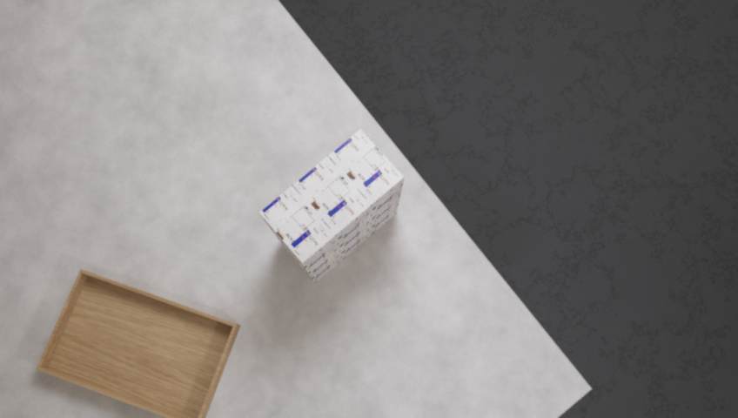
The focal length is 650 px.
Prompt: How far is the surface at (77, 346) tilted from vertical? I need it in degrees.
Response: approx. 90°

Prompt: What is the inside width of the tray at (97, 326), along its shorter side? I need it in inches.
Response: approx. 6.1 inches

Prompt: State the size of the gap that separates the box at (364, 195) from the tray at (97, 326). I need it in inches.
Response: approx. 5.4 inches

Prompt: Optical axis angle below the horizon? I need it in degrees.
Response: approx. 77°

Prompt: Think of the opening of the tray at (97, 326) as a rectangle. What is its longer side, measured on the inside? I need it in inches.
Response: approx. 10.3 inches

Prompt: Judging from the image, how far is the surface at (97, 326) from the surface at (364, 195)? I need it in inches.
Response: approx. 20.2 inches

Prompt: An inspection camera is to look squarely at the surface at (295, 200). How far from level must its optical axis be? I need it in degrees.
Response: approx. 90°

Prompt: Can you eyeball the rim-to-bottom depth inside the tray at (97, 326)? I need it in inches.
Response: approx. 1.0 inches

